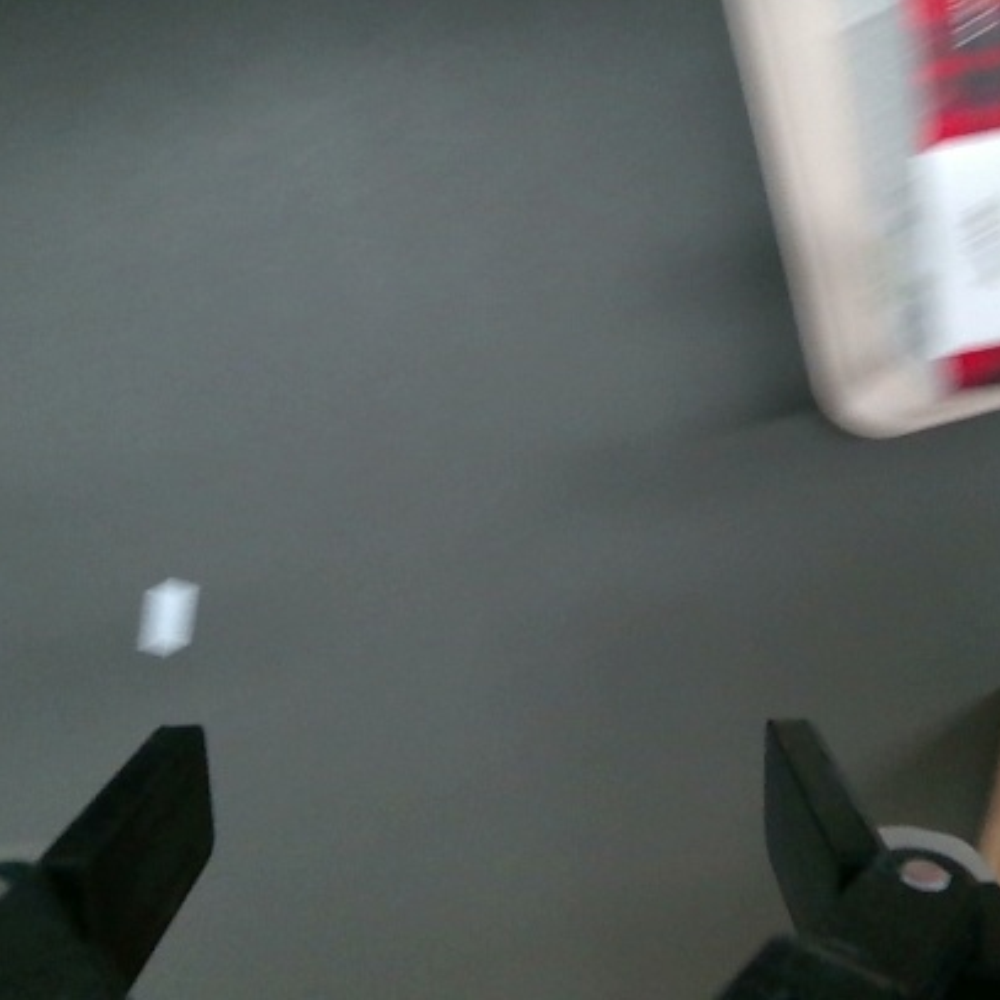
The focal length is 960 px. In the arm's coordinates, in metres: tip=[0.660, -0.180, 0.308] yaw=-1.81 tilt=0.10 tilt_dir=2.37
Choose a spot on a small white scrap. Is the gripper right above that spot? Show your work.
Small white scrap: at (165, 613)
Going straight down, the gripper lands at: (551, 377)
Gap right in the picture ≈ -0.202 m
Gap up in the picture ≈ -0.124 m
Picture right, in the arm's axes = (cos(yaw), sin(yaw)) = (cos(-1.81), sin(-1.81)) = (-0.237, -0.972)
Picture up, in the arm's axes = (-sin(yaw), cos(yaw)) = (0.972, -0.237)
Move = gap right × picture right + gap up × picture up = -0.202 × (-0.237, -0.972) + (-0.124) × (0.972, -0.237) = (-0.073, 0.226) m
Goal = tip + move = (0.660, -0.180) + (-0.073, 0.226) = (0.587, 0.046) m
Distance to move = √((-0.073)² + 0.226²) = 0.237 m
Lined up (within 0.02 m)? 0.237 ≥ 0.02, so no
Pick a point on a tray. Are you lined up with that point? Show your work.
Tray: at (802, 192)
Going straight down, the gripper lands at: (551, 377)
Gap right in the picture ≈ 0.112 m
Gap up in the picture ≈ 0.084 m
Picture right, in the arm's axes = (cos(yaw), sin(yaw)) = (cos(-1.81), sin(-1.81)) = (-0.237, -0.972)
Picture up, in the arm's axes = (-sin(yaw), cos(yaw)) = (0.972, -0.237)
Move = gap right × picture right + gap up × picture up = 0.112 × (-0.237, -0.972) + 0.084 × (0.972, -0.237) = (0.055, -0.129) m
Goal = tip + move = (0.660, -0.180) + (0.055, -0.129) = (0.715, -0.309) m
Distance to move = √(0.055² + (-0.129)²) = 0.140 m
Lined up (within 0.02 m)? 0.140 ≥ 0.02, so no
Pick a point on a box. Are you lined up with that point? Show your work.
Box: at (981, 94)
Going straight down, the gripper lands at: (551, 377)
Gap right in the picture ≈ 0.150 m
Gap up in the picture ≈ 0.118 m
Picture right, in the arm's axes = (cos(yaw), sin(yaw)) = (cos(-1.81), sin(-1.81)) = (-0.237, -0.972)
Picture up, in the arm's axes = (-sin(yaw), cos(yaw)) = (0.972, -0.237)
Move = gap right × picture right + gap up × picture up = 0.150 × (-0.237, -0.972) + 0.118 × (0.972, -0.237) = (0.079, -0.174) m
Goal = tip + move = (0.660, -0.180) + (0.079, -0.174) = (0.739, -0.354) m
Distance to move = √(0.079² + (-0.174)²) = 0.191 m
Lined up (within 0.02 m)? 0.191 ≥ 0.02, so no
